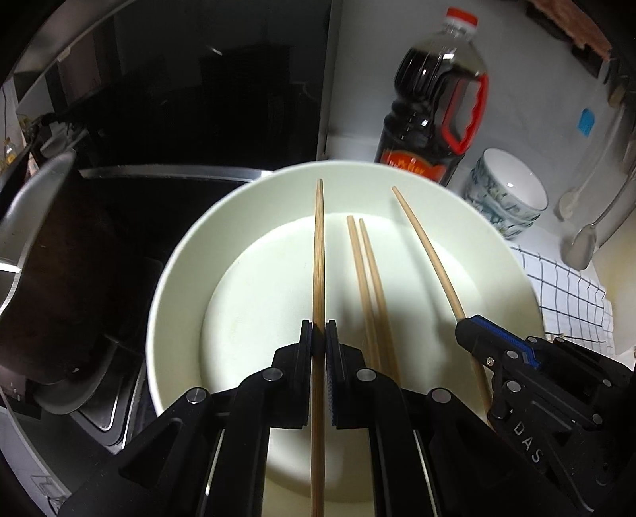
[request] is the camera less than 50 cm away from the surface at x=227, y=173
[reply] yes
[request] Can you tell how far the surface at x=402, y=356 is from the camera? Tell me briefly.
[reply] Maybe 17.8 cm.
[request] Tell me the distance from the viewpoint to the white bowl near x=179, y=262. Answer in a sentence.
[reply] The camera is 14.5 cm from the white bowl near x=179, y=262.
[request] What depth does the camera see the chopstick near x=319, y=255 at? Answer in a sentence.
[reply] Its depth is about 16.4 cm.
